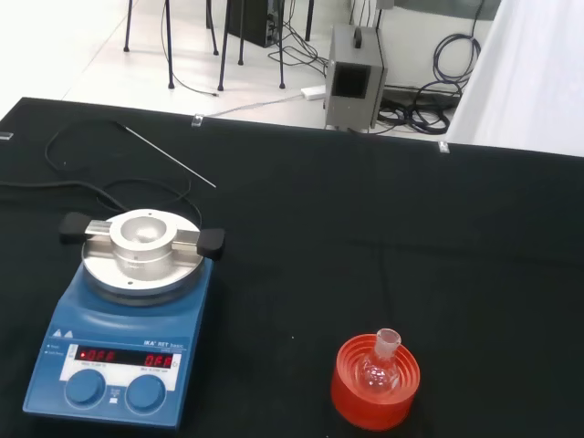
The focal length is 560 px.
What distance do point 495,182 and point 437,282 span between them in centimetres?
32.7

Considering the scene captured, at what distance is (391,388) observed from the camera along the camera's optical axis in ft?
2.021

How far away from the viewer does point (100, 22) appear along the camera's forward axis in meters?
3.261

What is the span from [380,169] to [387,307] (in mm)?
352

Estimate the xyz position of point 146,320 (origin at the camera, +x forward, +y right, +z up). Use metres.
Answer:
(0.633, -0.167, -0.114)

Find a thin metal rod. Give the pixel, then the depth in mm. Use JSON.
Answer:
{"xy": [170, 157], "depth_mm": 1000}

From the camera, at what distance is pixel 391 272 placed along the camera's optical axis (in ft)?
2.706

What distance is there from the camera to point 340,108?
2.424 metres

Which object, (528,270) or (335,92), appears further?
(335,92)

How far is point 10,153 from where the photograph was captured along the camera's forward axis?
3.139 feet

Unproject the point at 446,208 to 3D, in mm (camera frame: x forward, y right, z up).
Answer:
(967, 263, 20)

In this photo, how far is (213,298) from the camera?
2.444 feet

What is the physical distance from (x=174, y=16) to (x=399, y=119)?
1639 mm

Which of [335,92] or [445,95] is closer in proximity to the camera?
[335,92]

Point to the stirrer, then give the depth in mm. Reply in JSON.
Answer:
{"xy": [128, 328], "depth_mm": 625}

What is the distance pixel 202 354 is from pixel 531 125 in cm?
127.4

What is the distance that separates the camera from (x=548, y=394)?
68.5 centimetres

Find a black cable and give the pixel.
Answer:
[60,184]

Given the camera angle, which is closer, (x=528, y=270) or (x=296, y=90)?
(x=528, y=270)

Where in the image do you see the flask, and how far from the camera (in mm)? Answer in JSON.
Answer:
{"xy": [378, 370], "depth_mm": 617}

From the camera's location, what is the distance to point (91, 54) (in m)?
2.926
